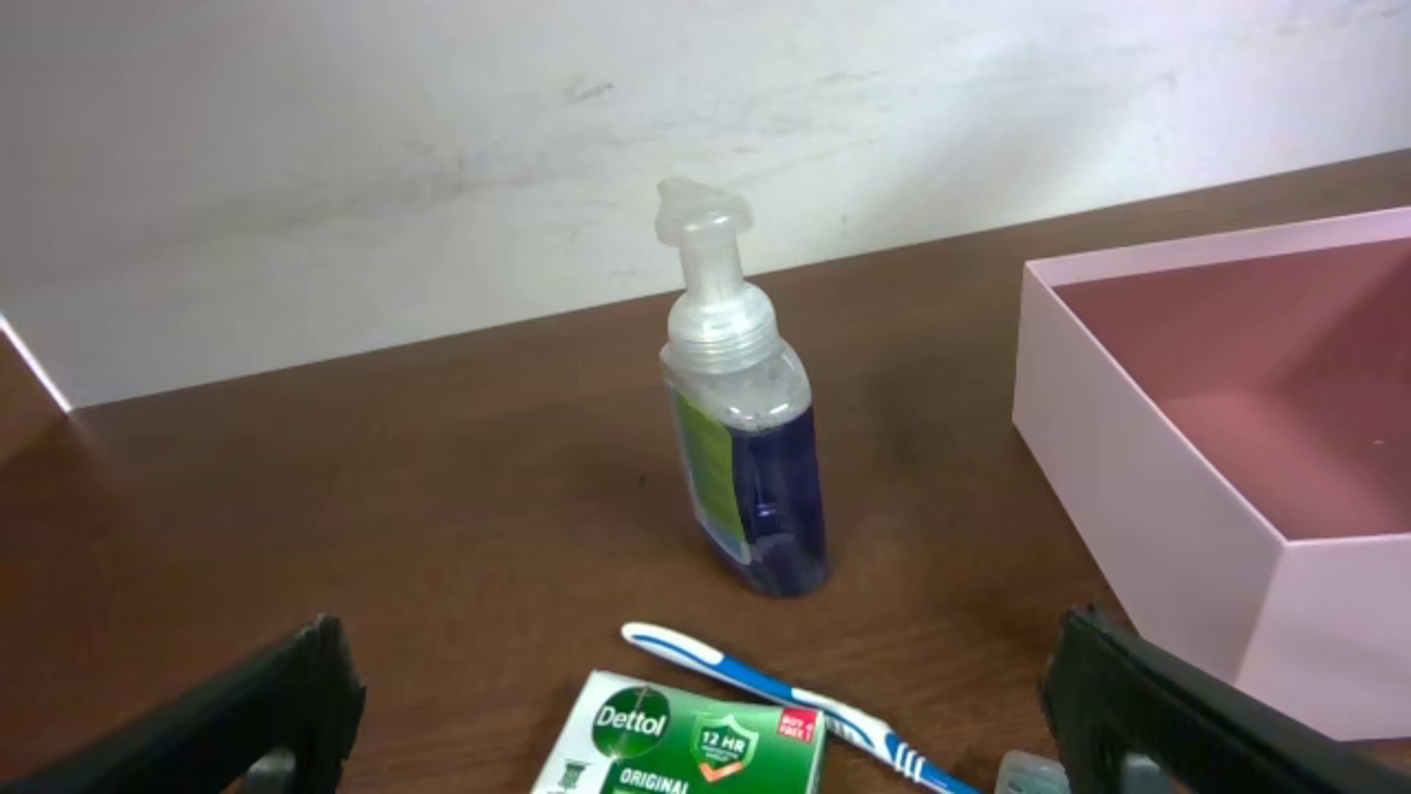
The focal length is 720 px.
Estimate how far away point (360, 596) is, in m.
0.37
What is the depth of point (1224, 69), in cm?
56.6
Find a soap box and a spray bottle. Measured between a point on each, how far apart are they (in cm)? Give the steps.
Soap box: pixel (653, 739), depth ≈ 23.5 cm
Spray bottle: pixel (737, 382), depth ≈ 26.1 cm
Gap in the image plane ≈ 12.2 cm
Depth gap = 26.1 - 23.5 = 2.6 cm
Total distance = √(gap in the image plane² + depth gap²) = √(12.2² + 2.6²) = 12.5 cm
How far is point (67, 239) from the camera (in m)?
0.57
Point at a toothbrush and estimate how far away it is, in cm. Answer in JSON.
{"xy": [658, 640], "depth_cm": 29.6}
